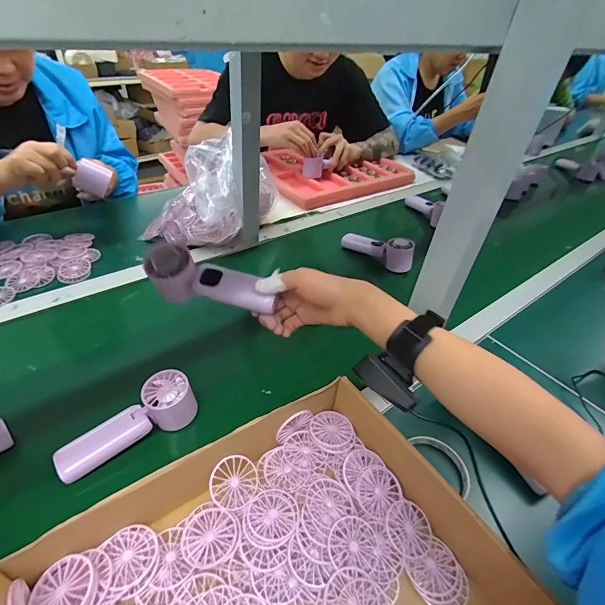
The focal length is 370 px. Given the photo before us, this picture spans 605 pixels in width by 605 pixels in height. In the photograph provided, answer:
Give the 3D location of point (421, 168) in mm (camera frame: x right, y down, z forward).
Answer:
(382, -432, 1187)

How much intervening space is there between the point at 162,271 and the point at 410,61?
122.9 centimetres

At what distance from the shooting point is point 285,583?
1.085 feet

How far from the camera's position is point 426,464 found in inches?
14.08

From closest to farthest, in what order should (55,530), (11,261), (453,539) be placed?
(55,530) < (453,539) < (11,261)

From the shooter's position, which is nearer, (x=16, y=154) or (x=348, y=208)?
(x=16, y=154)

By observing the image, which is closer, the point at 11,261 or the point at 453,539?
the point at 453,539

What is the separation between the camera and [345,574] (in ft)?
1.100

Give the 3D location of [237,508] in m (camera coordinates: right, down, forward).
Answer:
(-0.065, 0.209, 0.373)

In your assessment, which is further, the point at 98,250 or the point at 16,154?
the point at 98,250

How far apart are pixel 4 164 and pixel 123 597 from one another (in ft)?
2.124

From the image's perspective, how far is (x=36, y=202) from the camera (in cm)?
82.1

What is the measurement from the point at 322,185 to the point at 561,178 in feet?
3.024

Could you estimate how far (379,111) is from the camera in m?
1.182

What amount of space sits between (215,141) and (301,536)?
734 mm

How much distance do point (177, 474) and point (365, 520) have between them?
194 mm

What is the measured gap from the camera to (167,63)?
2.303m

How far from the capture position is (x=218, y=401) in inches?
21.86

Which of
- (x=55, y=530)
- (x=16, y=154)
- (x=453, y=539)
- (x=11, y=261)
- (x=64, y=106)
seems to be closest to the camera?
(x=55, y=530)

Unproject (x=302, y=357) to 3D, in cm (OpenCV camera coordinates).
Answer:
(0.0, 8.0, 53.0)

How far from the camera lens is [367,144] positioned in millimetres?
1117

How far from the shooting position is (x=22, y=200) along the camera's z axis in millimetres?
799

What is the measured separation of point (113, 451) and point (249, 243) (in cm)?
47.4
